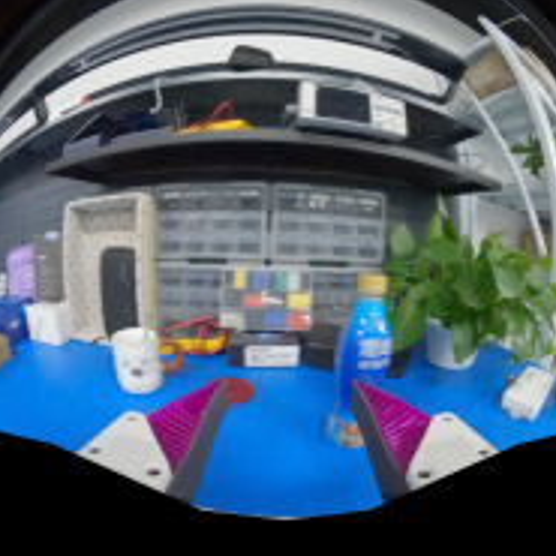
- how far away is the dark shelf at pixel (235, 151) from the camera in this shot
- Depth: 514 millimetres.
- Which one is more in the foreground, the surface at (362, 184) or the leafy green potted plant at pixel (479, 284)?
- The leafy green potted plant at pixel (479, 284) sits closer.
- Could you estimate how far the beige arched box at pixel (85, 274) is from the camera?
- It's roughly 572 millimetres from the lens.
- depth check: the surface at (142, 166) vs the blue tabletop at pixel (281, 443), which is farther
- The surface at (142, 166) is further.
- The surface at (332, 103) — depth?
- I'd estimate 386 millimetres.
- If I'm looking through this camera, how far away is the surface at (169, 178)?
- 719 millimetres from the camera.
